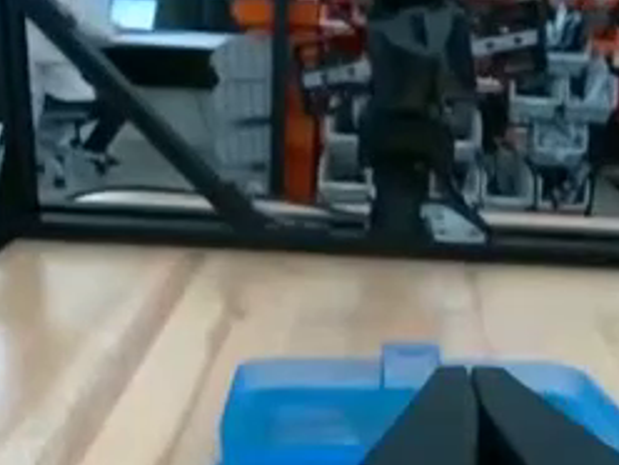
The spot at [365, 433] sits 36.9 cm from the camera.
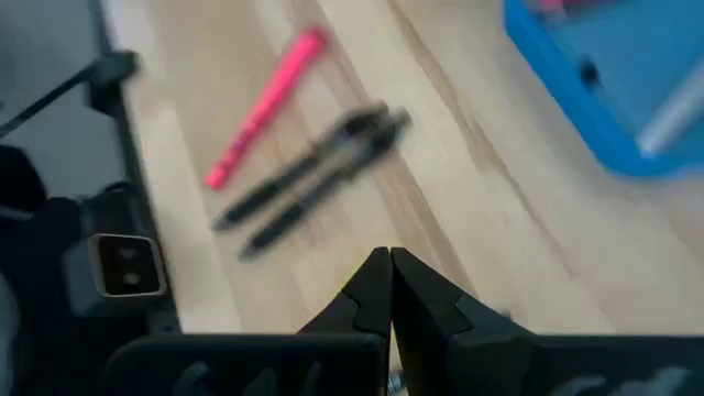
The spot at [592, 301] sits 17.1 cm from the camera.
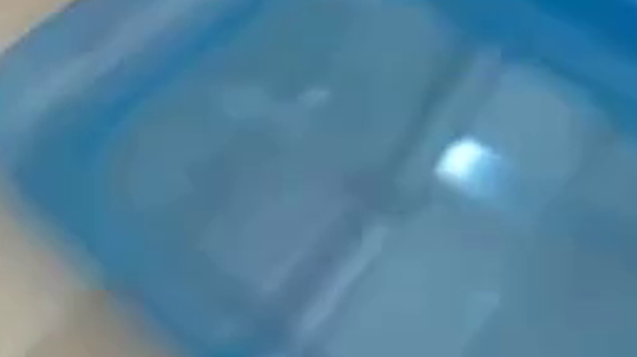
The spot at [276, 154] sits 21.0 cm from the camera.
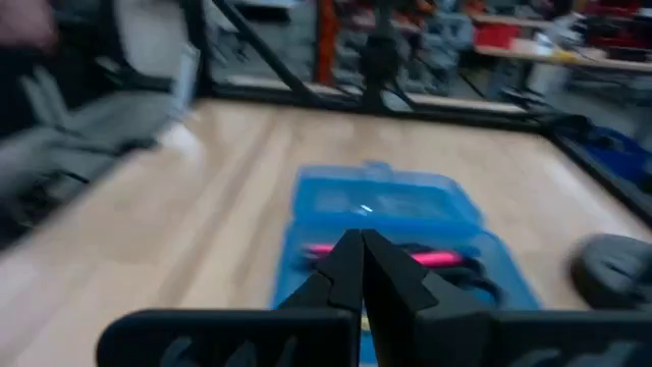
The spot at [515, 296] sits 28.1 cm from the camera.
